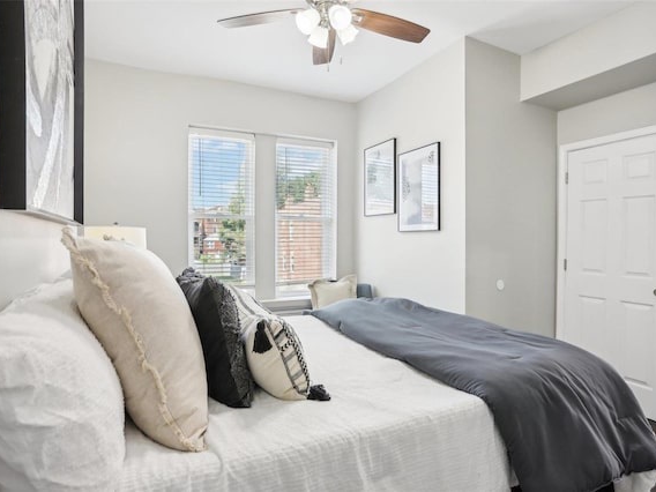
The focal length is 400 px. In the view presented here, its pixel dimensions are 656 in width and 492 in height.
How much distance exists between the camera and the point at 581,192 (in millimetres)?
3220

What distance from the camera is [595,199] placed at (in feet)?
10.2

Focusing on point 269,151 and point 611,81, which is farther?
point 269,151

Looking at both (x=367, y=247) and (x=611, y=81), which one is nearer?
(x=611, y=81)

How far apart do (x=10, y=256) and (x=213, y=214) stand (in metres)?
2.90

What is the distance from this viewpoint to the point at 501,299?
3165 millimetres

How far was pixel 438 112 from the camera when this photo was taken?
3.27 meters

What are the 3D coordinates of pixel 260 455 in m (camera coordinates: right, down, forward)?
(-0.16, 0.50, 0.94)

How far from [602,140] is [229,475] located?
3494 millimetres

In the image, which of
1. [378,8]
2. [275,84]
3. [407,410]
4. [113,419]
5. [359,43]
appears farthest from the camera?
[275,84]

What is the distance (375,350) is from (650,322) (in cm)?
229

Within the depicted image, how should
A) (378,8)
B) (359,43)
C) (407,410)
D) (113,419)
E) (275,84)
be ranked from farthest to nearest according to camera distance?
(275,84), (359,43), (378,8), (407,410), (113,419)

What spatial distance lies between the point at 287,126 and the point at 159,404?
11.4ft

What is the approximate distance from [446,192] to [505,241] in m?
0.63

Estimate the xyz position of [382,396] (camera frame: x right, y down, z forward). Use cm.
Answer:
(18, 49, 129)

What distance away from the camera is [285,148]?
4126mm

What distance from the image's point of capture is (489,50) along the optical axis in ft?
10.1

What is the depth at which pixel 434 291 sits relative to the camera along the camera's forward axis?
3301 millimetres

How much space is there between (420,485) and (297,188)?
11.2ft

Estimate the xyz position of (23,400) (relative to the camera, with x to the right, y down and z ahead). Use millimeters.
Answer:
(-475, 241, 632)

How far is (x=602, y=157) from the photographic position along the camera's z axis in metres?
3.08

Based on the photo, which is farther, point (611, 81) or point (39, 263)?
point (611, 81)

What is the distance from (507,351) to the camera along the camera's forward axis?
1576mm
